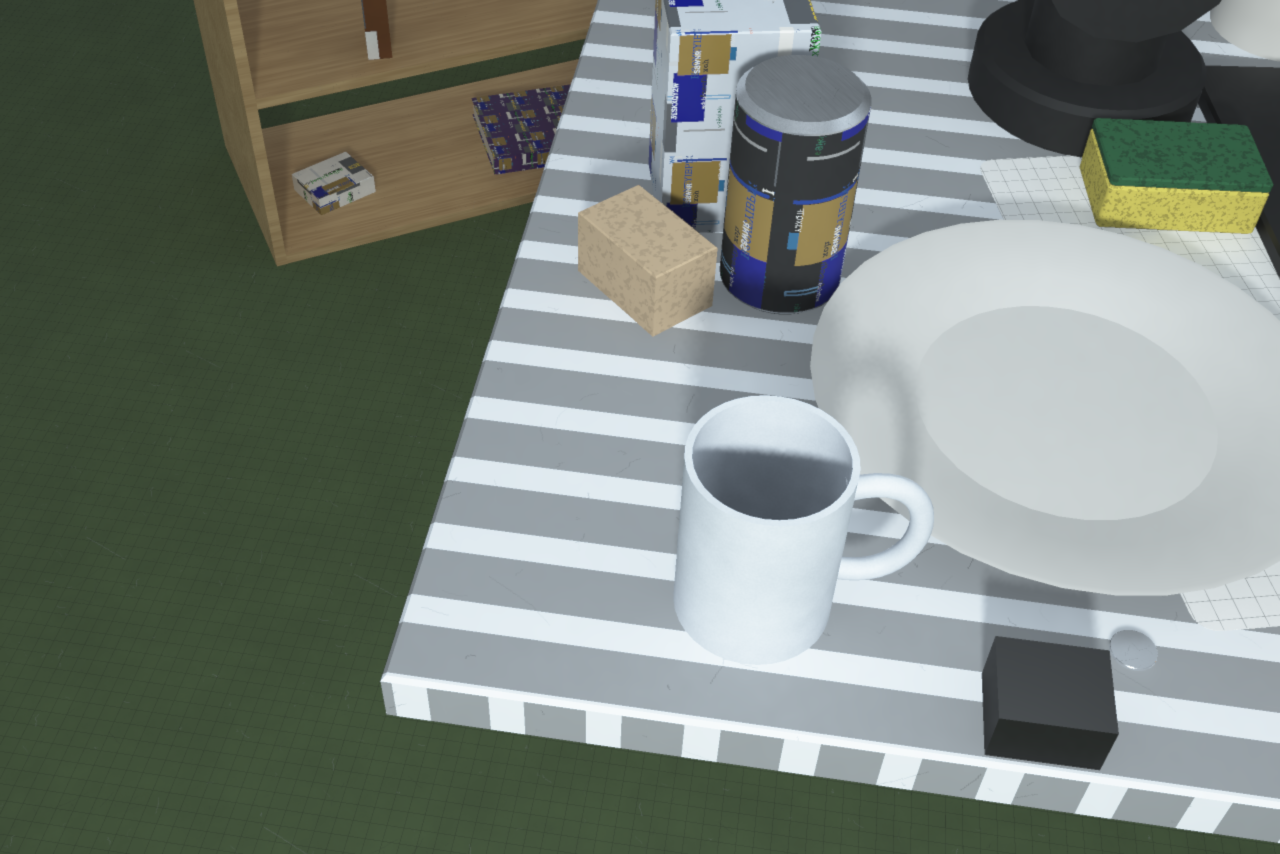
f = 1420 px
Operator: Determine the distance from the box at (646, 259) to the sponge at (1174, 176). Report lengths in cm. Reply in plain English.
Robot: The real-world distance between the box at (646, 259) and the sponge at (1174, 176) is approximately 30.8 cm.
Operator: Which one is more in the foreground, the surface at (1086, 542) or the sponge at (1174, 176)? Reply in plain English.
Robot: Of the two, the surface at (1086, 542) and the sponge at (1174, 176), the one nearest the camera is the surface at (1086, 542).
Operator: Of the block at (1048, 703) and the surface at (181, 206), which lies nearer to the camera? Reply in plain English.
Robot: In the depth comparison of the block at (1048, 703) and the surface at (181, 206), the closer one is the block at (1048, 703).
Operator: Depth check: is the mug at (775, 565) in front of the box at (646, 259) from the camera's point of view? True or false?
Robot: True
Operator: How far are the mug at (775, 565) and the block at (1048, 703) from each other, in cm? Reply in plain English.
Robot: The vector from the mug at (775, 565) to the block at (1048, 703) has a length of 12.3 cm.
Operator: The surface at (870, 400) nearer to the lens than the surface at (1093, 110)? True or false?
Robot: True
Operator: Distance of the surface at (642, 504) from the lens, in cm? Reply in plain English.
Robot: In this image, the depth of the surface at (642, 504) is roughly 66.6 cm.
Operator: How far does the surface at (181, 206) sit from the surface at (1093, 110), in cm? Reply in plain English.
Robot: The surface at (181, 206) lies at a distance from the surface at (1093, 110) of about 137.0 cm.
